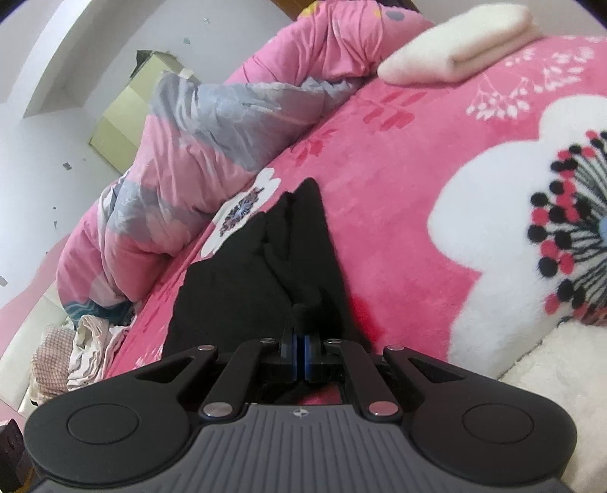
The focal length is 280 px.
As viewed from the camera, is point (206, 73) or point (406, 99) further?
point (206, 73)

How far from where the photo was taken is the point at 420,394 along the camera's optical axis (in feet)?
0.20

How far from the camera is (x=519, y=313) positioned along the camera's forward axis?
0.322ft

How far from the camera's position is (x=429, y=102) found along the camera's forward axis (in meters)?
0.30

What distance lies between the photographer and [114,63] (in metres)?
1.85

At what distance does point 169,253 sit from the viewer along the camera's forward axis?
2.340 feet

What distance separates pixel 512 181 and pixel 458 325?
90 mm

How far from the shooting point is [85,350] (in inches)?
23.77

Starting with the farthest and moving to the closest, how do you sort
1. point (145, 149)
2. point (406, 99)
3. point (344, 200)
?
point (145, 149) > point (406, 99) > point (344, 200)

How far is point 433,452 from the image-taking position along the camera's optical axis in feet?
0.13

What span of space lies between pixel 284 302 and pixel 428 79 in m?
0.37

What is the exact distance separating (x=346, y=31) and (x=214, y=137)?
1.402ft

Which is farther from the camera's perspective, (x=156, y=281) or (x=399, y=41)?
(x=156, y=281)

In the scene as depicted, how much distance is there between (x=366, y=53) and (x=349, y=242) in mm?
609

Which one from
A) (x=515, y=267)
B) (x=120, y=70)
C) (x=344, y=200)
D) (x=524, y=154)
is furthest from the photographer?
(x=120, y=70)

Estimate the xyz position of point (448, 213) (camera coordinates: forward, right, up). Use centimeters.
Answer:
(15.3, 8.9, 2.8)

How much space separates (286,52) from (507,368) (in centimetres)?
76.7

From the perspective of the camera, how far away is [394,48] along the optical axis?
515mm

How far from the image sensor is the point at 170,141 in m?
0.60

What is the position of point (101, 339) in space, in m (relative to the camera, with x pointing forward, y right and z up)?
(0.612, -0.542, -0.215)

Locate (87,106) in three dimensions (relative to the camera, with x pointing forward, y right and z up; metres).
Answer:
(2.050, -2.283, 1.650)

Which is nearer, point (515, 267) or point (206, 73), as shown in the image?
point (515, 267)

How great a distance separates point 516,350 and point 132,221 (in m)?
0.72
